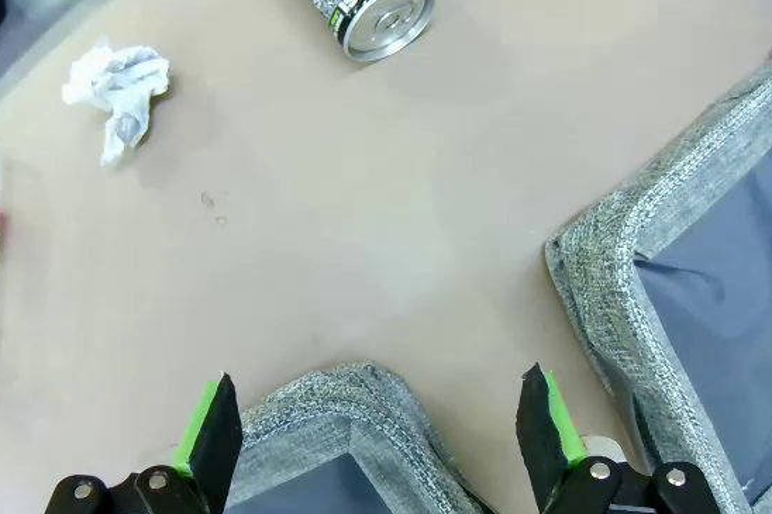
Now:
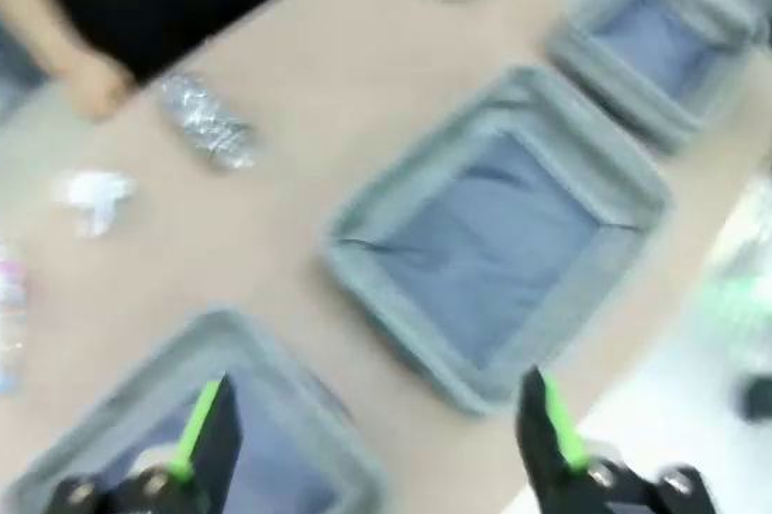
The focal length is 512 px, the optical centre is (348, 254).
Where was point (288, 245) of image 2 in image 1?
[484, 224]
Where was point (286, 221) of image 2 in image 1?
[485, 174]
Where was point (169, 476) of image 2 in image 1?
on the gripper
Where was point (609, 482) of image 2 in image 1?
on the gripper
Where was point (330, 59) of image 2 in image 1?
out of view
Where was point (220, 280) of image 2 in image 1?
[338, 278]
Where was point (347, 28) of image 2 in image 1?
out of view
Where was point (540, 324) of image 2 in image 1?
out of view
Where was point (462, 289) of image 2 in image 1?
[767, 359]
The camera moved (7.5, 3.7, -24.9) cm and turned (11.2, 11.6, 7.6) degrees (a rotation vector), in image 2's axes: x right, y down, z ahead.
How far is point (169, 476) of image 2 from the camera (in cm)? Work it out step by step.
Same point in image 1: it moves with the camera, so can't triangulate
Depth by eye ~ 9.4 cm
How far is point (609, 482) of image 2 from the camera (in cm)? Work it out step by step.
Same point in image 1: it moves with the camera, so can't triangulate
Depth by eye ~ 8.8 cm
